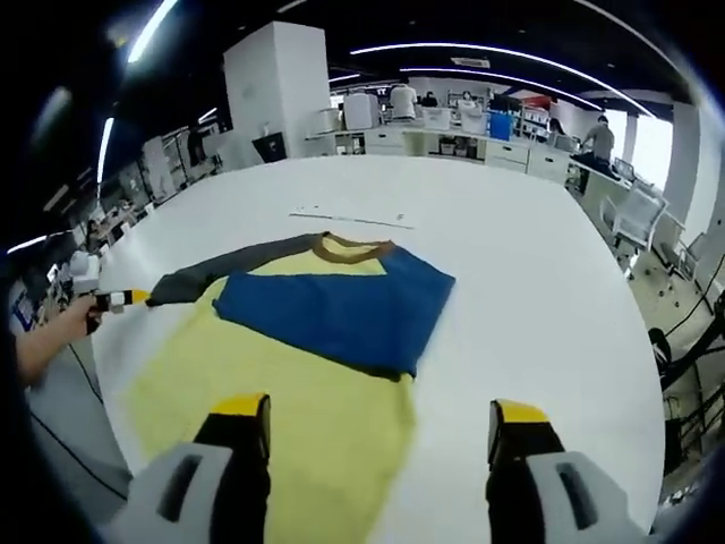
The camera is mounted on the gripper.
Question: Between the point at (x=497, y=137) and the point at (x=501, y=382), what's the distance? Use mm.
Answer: 2342 mm

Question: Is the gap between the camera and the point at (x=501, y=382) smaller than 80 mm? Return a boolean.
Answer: false

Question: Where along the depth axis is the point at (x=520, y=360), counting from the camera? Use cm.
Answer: 20.4 cm

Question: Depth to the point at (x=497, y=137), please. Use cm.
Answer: 167.2 cm

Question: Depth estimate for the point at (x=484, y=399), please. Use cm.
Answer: 18.1 cm

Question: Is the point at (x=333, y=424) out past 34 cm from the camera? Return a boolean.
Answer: false

